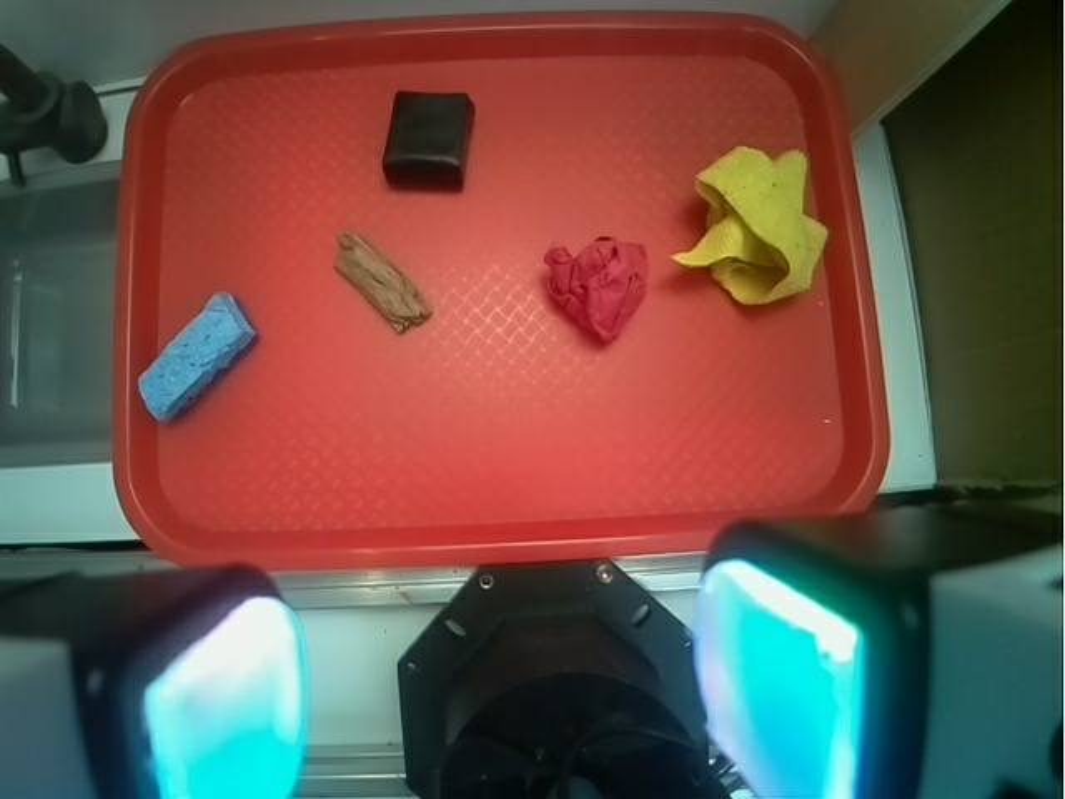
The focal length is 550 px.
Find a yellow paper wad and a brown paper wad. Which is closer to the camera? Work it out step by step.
Yellow paper wad: pixel (759, 225), depth ≈ 26.5 cm
Brown paper wad: pixel (383, 278), depth ≈ 29.4 cm
Depths: 26.5 < 29.4
Closer: yellow paper wad
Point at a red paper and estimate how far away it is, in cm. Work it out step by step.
Pixel: (596, 285)
Opposite edges: (593, 242), (604, 343)
Apparent size = sqrt((604 - 593)^2 + (343 - 242)^2) = 102 px
True size ≈ 5.1 cm
Distance = focal length * true size / apparent size = 550 * 5.1 / 102 = 27.5 cm
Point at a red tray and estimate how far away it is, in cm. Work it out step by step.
Pixel: (498, 516)
Opposite edges: (116, 309), (867, 269)
Apparent size = sqrt((867 - 116)^2 + (309 - 269)^2) = 752 px
True size ≈ 40.8 cm
Distance = focal length * true size / apparent size = 550 * 40.8 / 752 = 29.8 cm
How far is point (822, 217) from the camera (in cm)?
30.4
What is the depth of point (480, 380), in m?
0.297
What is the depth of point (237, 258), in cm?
29.9
